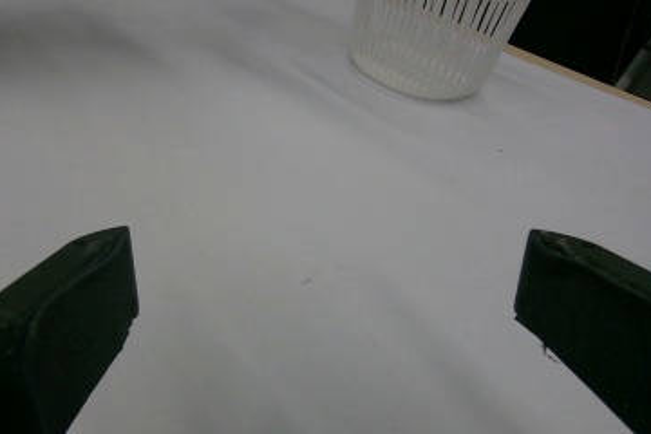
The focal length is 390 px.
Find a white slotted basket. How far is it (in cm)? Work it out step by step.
Pixel: (427, 42)
Endpoints: (351, 49), (501, 49)
Span in pixels = 501 - 351 = 150 px
True span ≈ 12.2 cm
Depth = focal length · true span / span in pixels = 390 · 12.2 / 150 = 31.7 cm
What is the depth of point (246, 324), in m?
0.167
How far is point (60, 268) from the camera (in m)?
0.068
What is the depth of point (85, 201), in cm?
20.7
